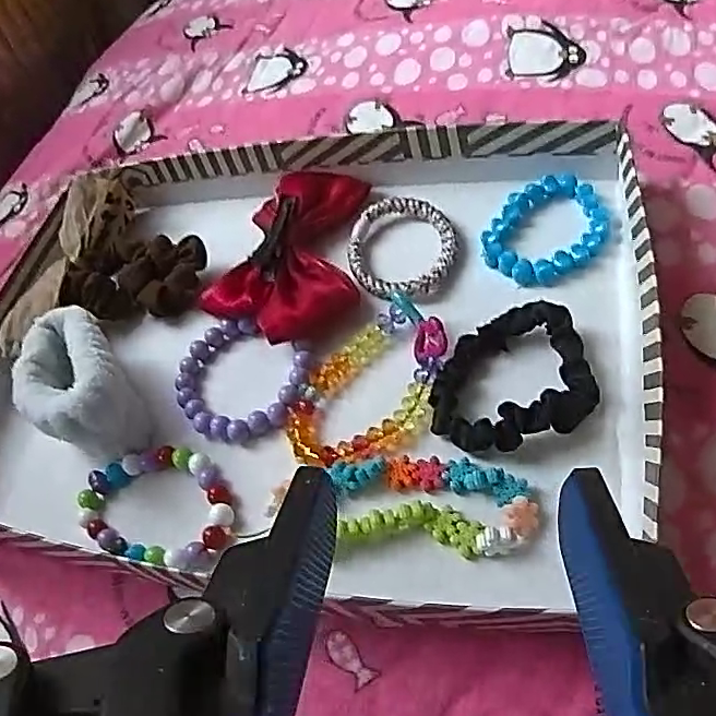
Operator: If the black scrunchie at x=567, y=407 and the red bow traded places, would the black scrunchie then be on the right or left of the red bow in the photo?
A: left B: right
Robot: A
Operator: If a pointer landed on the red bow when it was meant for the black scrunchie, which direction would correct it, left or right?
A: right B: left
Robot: A
